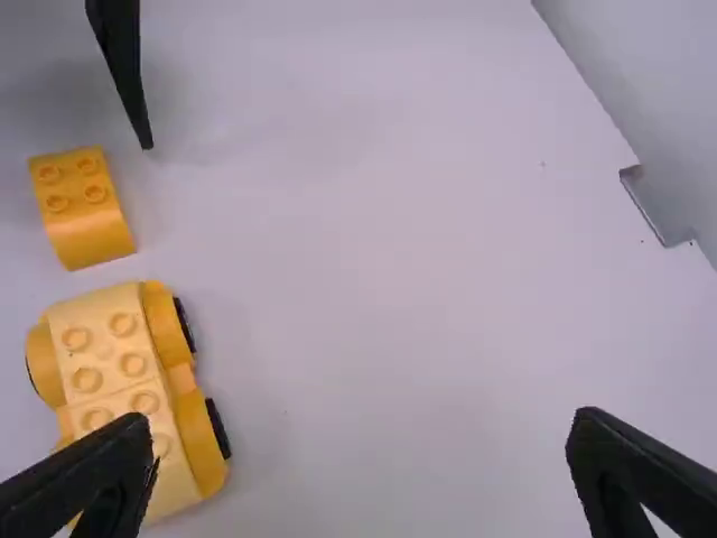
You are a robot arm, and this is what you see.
The spot at pixel x=506, y=491 appears at a camera distance of 22 cm.
The depth at the spot at pixel x=437, y=361 is 23 cm.
The camera sees the spot at pixel x=254, y=82 at a depth of 28 cm.
In this image, the depth of the spot at pixel x=525, y=359 is roughly 24 cm.
The vector from the spot at pixel x=506, y=491 to the spot at pixel x=254, y=82 has a length of 27 cm.
